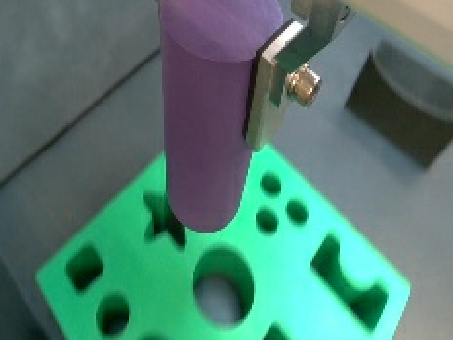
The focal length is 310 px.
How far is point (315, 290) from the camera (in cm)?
26.2
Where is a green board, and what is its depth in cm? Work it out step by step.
Position in the image: (321, 309)
Edge pixels: (40, 271), (397, 271)
Span in the image = 397 - 40 = 357 px
True span ≈ 31.3 cm
Distance = focal length × true span / span in the image = 310 × 31.3 / 357 = 27.2 cm
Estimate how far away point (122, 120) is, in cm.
39.7
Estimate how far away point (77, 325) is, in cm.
23.5
